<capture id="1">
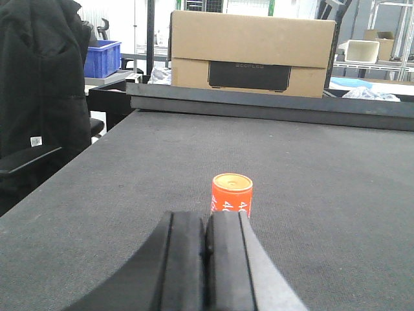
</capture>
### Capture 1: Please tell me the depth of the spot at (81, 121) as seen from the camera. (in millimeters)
1048

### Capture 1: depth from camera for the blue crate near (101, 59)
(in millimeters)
1510

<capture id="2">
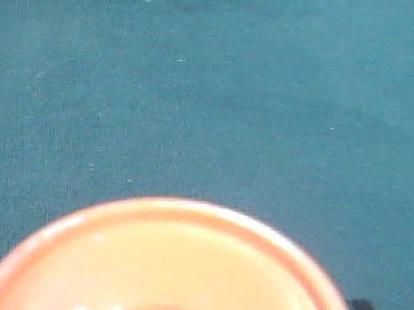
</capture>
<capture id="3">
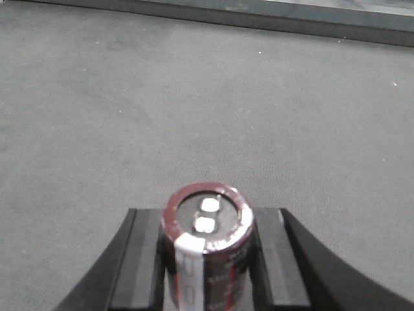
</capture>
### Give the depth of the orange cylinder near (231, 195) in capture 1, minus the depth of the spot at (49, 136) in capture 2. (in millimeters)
-267

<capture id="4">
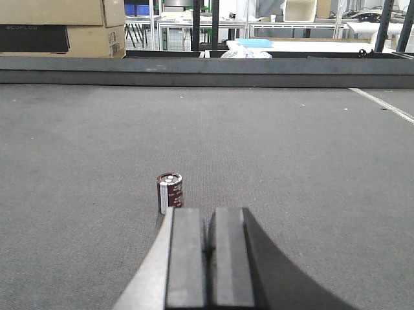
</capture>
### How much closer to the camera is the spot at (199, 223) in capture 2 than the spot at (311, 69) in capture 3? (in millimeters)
663

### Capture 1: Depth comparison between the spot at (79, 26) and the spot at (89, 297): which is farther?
spot at (79, 26)

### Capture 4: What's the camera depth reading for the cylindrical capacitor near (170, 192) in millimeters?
362

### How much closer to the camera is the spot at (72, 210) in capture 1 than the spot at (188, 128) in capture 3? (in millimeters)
183

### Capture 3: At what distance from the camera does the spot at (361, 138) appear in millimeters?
606

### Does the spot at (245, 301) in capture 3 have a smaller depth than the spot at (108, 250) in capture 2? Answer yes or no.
no

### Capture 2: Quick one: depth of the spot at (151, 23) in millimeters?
745

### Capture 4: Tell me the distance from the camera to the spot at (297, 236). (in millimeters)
343

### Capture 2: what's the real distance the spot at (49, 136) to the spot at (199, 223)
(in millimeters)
524

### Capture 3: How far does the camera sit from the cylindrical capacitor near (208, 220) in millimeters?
98

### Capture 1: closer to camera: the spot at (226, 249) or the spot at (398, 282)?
spot at (226, 249)

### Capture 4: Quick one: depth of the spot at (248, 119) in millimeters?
682

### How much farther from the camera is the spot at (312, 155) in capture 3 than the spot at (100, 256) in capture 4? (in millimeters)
254

